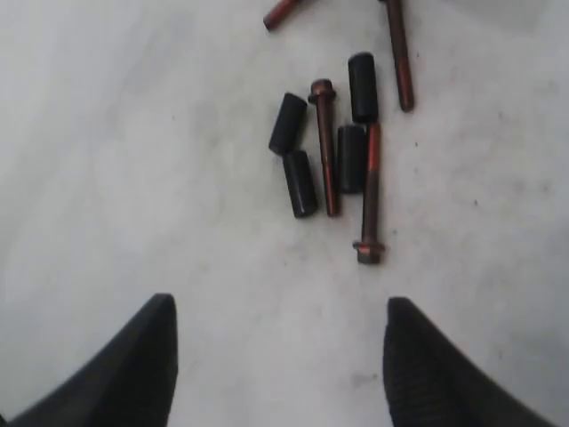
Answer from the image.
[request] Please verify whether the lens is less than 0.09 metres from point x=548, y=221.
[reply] No
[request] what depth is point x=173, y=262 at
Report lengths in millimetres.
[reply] It's about 300 millimetres away.
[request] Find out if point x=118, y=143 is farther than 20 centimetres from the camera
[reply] Yes
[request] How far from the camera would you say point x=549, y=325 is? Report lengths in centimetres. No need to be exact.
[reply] The depth is 22 centimetres.
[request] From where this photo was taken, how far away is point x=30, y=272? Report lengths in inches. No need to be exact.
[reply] I'd estimate 14 inches.
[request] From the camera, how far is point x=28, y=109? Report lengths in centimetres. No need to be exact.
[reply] I'd estimate 38 centimetres.
